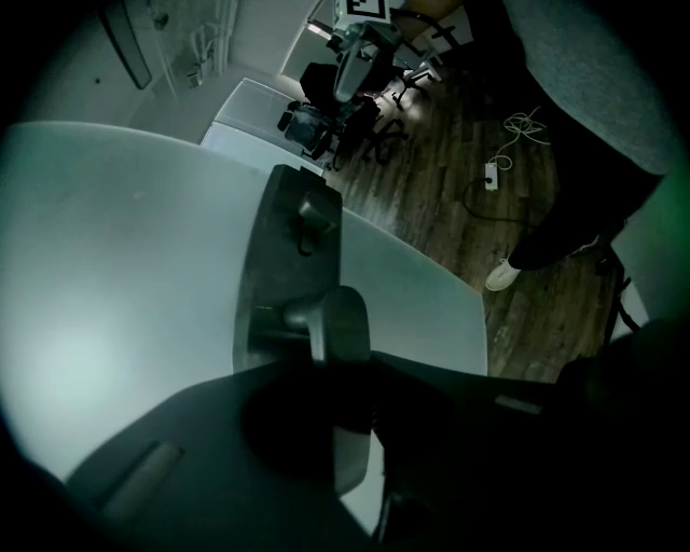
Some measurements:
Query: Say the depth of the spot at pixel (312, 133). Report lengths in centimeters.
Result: about 216.7cm
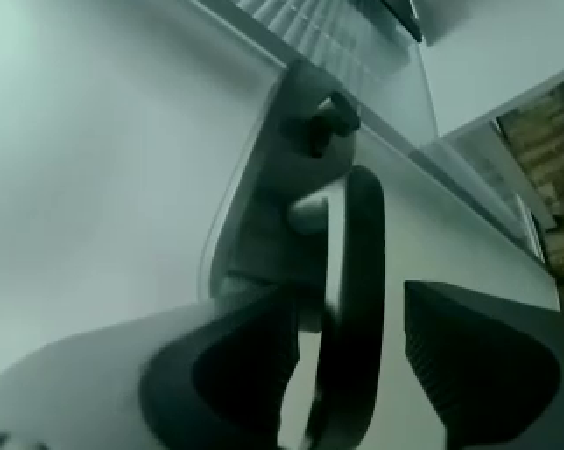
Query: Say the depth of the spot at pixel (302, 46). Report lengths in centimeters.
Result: about 28.3cm
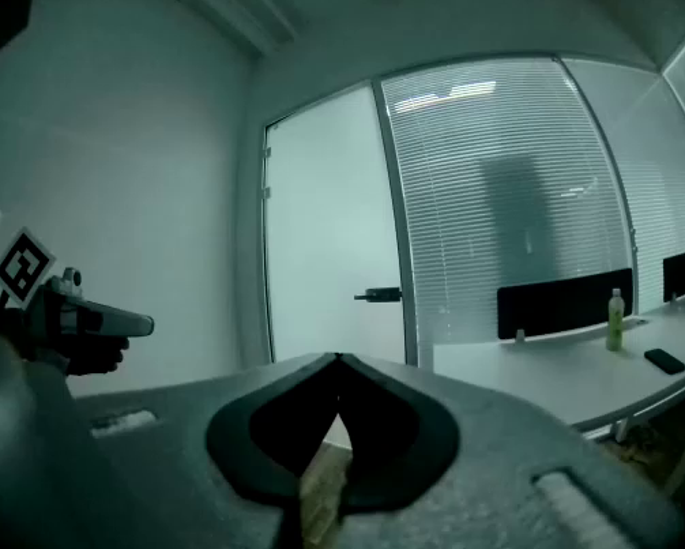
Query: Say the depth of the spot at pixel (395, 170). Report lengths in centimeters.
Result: about 96.6cm
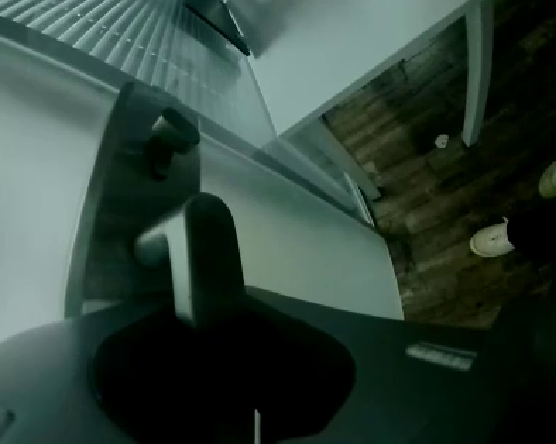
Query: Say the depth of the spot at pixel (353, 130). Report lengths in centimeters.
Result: about 111.8cm
